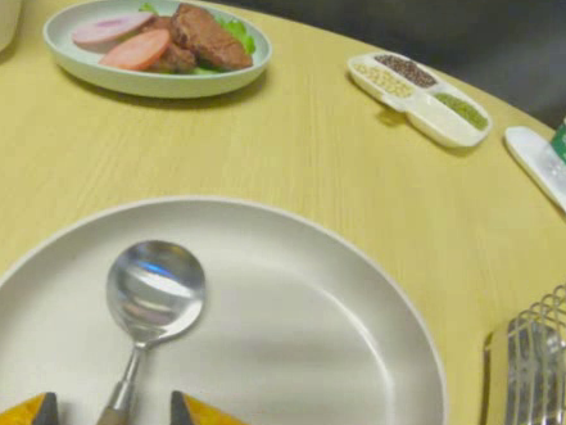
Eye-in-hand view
Q1. Let me check the distance from point x=262, y=188 to the plate at x=311, y=360.
A1. roughly 13.5cm

Q2. Which is at less depth: the spoon at x=139, y=334 or the divided tray at x=419, y=98?
A2. the spoon

Q3. What is the direct line distance between the spoon at x=139, y=334 and the divided tray at x=419, y=98?
A3. roughly 39.7cm

